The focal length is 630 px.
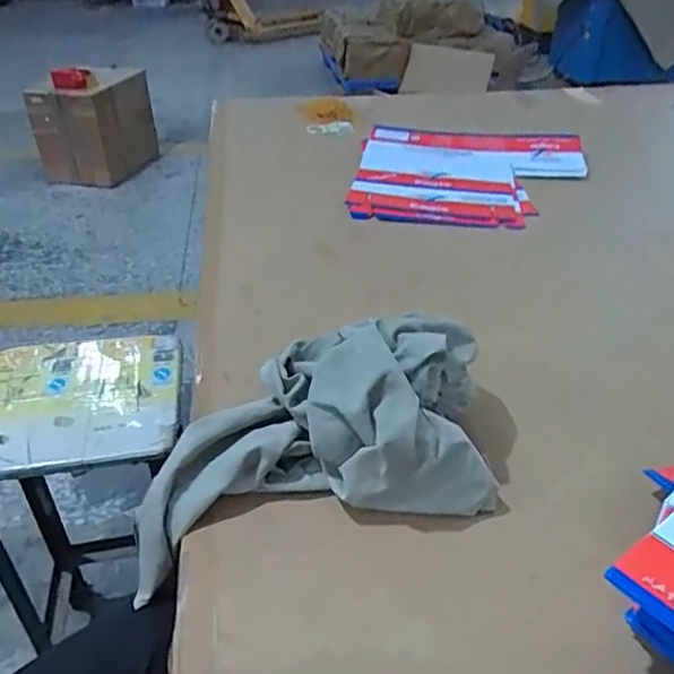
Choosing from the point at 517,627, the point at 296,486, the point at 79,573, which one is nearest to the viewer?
the point at 517,627

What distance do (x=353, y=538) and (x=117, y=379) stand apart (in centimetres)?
49.6

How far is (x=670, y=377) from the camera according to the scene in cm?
65.0

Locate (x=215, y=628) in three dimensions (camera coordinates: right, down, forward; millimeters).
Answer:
(-77, 185, 400)

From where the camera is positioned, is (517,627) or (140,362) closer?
(517,627)

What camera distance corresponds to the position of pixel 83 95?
2383mm

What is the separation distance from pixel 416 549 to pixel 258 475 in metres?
0.12

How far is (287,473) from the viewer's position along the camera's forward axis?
1.559 ft

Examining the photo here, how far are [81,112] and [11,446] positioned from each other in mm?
2094

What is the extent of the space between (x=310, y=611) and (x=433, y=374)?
17.9 cm

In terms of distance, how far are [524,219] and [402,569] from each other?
580 mm

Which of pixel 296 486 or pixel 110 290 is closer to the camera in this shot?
pixel 296 486

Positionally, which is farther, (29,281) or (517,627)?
(29,281)

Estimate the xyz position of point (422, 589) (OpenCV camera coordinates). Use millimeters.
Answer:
(56, 167, 415)

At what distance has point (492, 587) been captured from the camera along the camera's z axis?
16.38 inches

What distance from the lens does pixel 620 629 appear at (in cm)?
39.7

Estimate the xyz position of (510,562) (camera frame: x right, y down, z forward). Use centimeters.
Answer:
(11.9, 15.5, 43.2)

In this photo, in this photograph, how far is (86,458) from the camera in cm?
71.2

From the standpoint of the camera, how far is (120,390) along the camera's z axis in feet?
2.65

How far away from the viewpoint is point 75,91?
231.7cm

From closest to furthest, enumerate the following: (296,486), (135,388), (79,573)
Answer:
1. (296,486)
2. (135,388)
3. (79,573)

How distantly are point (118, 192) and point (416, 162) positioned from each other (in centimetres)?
181.7

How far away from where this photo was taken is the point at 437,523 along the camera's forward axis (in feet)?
1.50
